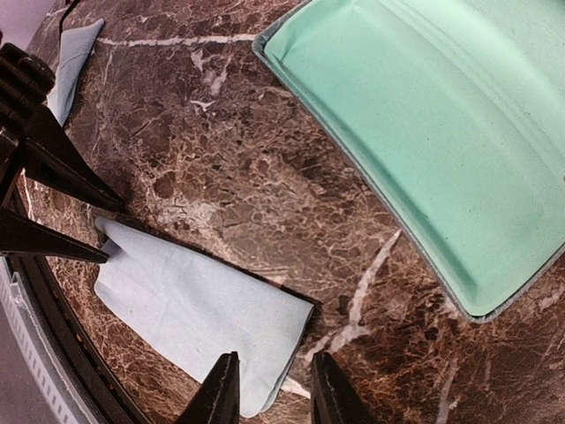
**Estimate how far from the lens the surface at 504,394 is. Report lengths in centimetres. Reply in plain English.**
Roughly 8.7cm.

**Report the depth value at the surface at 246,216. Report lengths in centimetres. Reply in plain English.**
About 14.3cm from the camera.

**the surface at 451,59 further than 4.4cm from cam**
yes

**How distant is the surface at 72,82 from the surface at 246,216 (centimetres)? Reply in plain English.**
I'd say 22.7cm.

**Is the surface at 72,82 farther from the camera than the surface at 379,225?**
yes

